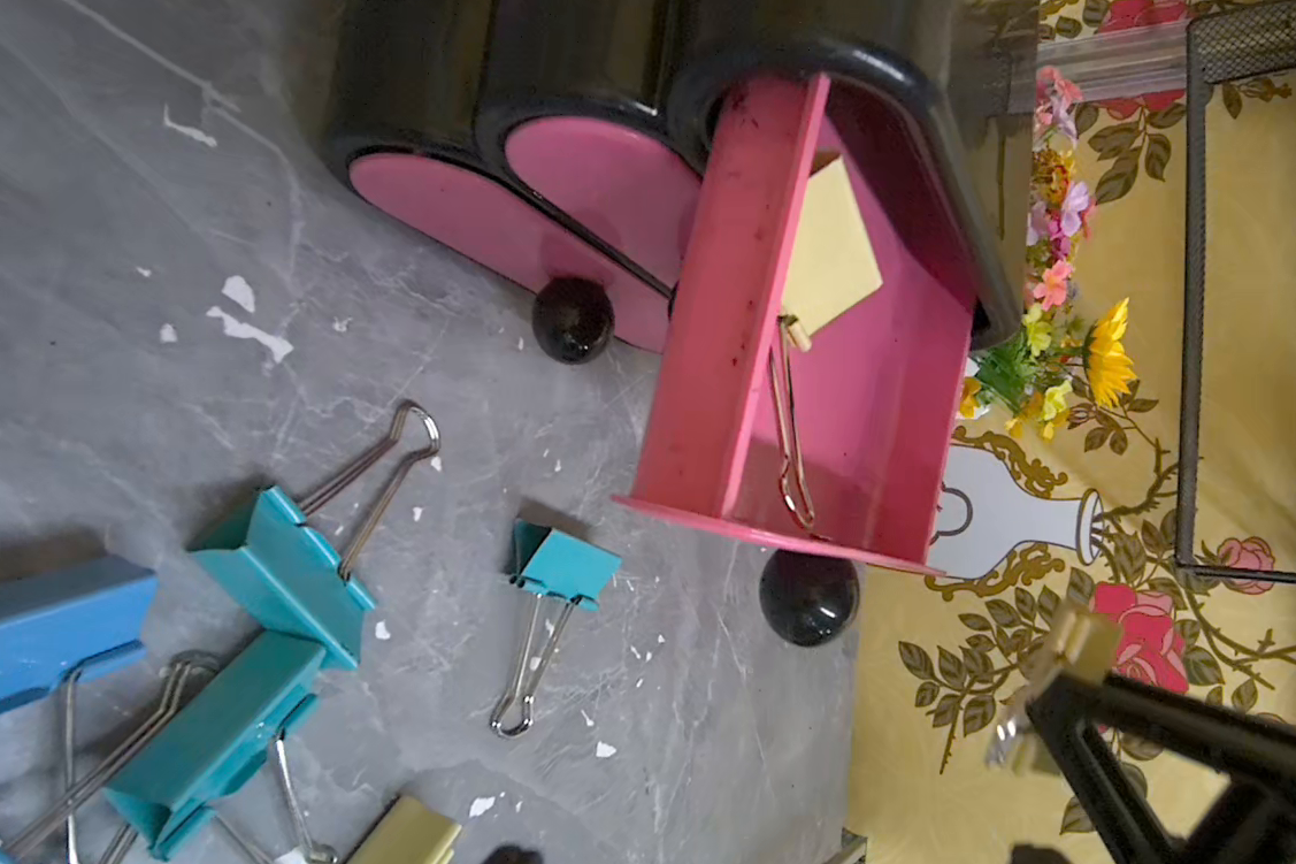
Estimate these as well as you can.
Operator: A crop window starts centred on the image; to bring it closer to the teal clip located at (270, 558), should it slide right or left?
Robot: left
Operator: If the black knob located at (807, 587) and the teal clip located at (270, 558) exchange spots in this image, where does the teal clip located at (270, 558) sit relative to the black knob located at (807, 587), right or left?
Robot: right
